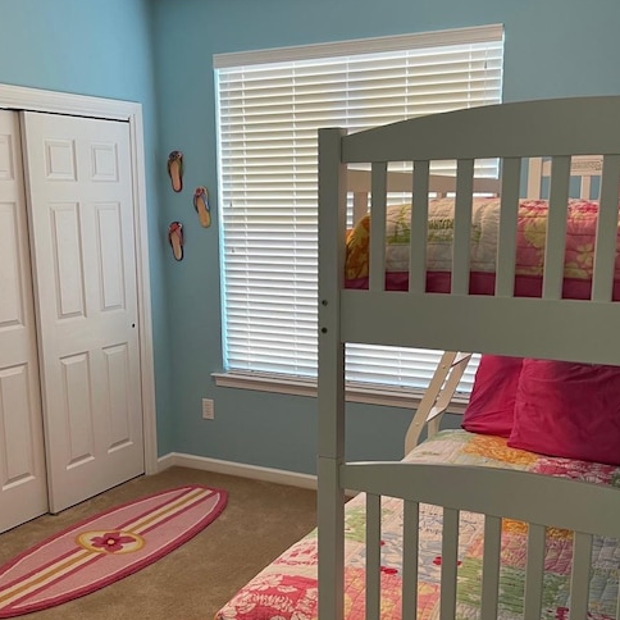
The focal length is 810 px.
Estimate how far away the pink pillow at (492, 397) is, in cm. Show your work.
Edge pixels: (499, 356), (486, 435)
Actual size ≈ 32.2 cm
Size in the image = √((499 − 486)² + (435 − 356)²) = 80 px
Distance = focal length × actual size ÷ size in the image = 810 × 32.2 ÷ 80 = 326.0 cm
